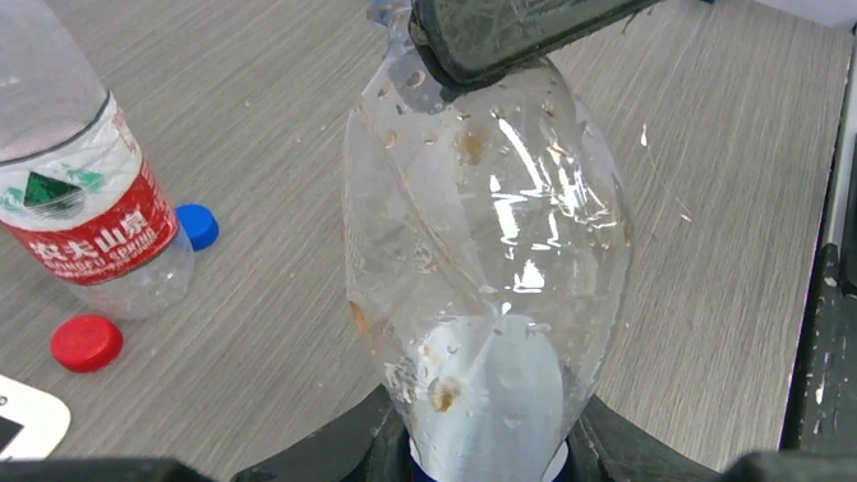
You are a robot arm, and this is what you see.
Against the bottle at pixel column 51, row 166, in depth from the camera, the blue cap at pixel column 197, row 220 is farther.
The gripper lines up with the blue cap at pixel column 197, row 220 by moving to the left.
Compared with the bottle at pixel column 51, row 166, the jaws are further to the right in the image.
